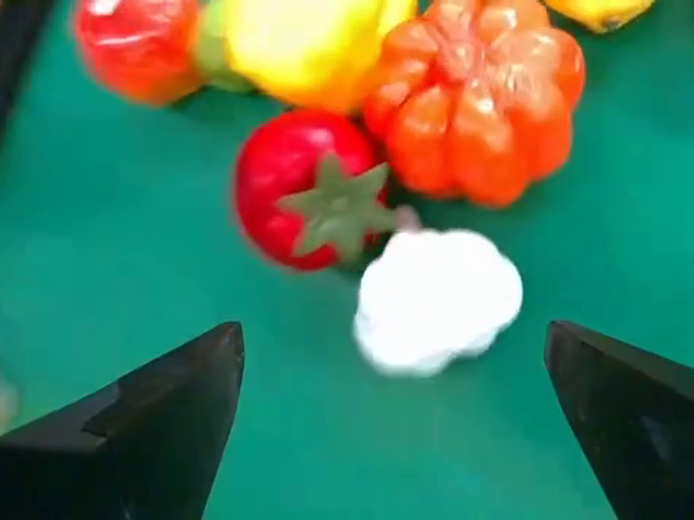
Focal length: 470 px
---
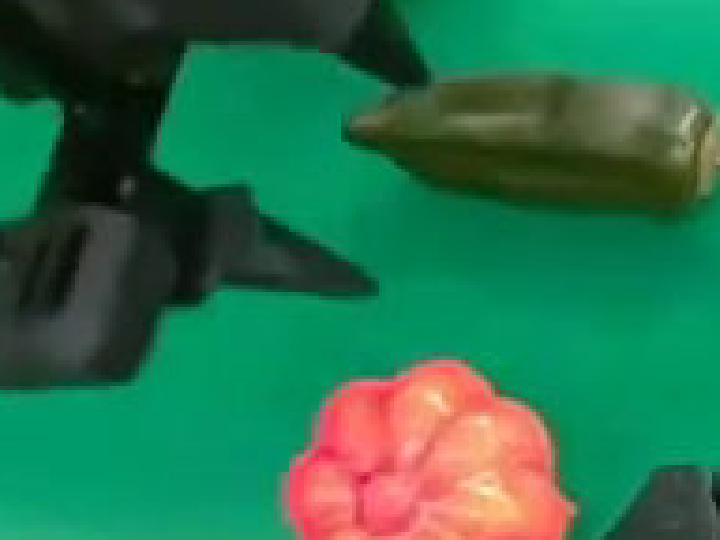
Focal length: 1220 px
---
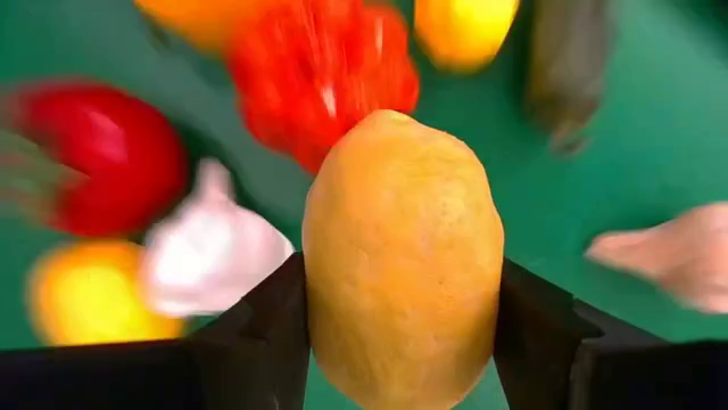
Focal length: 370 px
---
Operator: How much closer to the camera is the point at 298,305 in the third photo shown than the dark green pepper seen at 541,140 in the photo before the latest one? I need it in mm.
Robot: 304
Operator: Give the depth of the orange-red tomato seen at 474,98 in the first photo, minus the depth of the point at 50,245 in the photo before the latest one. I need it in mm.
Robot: -122
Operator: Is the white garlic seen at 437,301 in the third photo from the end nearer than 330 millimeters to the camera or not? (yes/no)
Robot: Yes.
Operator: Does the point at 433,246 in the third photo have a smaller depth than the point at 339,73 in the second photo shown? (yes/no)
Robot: Yes.
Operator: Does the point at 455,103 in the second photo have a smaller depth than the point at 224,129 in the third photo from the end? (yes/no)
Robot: No.
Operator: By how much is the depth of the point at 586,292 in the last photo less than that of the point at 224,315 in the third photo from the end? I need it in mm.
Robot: 70
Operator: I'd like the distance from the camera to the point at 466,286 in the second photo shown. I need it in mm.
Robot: 417
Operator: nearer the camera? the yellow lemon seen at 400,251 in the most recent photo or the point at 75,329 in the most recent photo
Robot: yellow lemon seen at 400,251 in the most recent photo
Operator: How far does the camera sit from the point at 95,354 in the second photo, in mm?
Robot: 268
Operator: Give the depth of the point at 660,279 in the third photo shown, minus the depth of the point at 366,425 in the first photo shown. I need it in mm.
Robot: -44
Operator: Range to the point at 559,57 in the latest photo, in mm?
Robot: 176
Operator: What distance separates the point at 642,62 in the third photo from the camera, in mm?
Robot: 208
